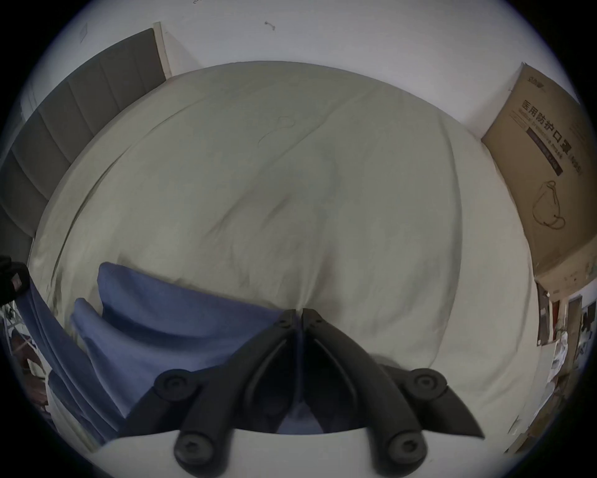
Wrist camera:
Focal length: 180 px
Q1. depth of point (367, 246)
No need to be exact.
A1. 133 mm

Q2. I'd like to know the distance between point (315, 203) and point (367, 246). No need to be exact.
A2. 55 mm

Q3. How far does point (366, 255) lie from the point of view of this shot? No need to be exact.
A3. 130 mm

